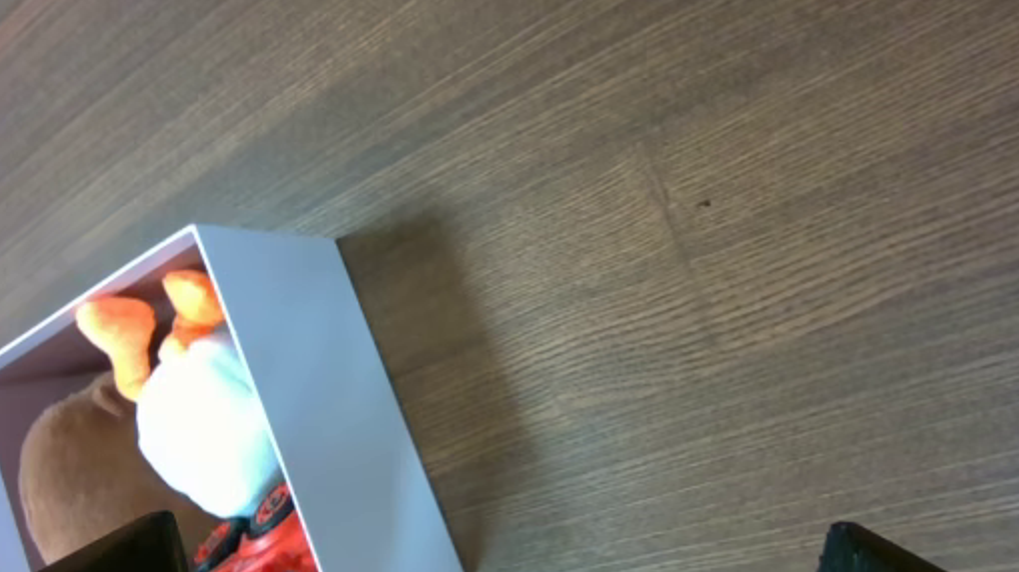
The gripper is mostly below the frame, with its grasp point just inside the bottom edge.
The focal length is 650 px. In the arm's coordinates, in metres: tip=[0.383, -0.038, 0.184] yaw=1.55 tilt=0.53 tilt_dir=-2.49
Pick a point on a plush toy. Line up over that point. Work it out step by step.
Plush toy: at (201, 419)
Going straight down, the gripper lands at: (670, 380)
Error right in the picture ≈ -0.192 m
Error up in the picture ≈ -0.019 m
Picture right, in the arm's axes = (cos(yaw), sin(yaw)) = (cos(1.55), sin(1.55)) = (0.021, 1.000)
Picture up, in the arm's axes = (-sin(yaw), cos(yaw)) = (-1.000, 0.021)
Move = error right × picture right + error up × picture up = -0.192 × (0.021, 1.000) + (-0.019) × (-1.000, 0.021) = (0.015, -0.192) m
Target = tip + move = (0.383, -0.038) + (0.015, -0.192) = (0.398, -0.230) m
Distance to move = √(0.015² + (-0.192)²) = 0.193 m
Lined up before the move (within 0.02 m)? 0.193 ≥ 0.02, so no
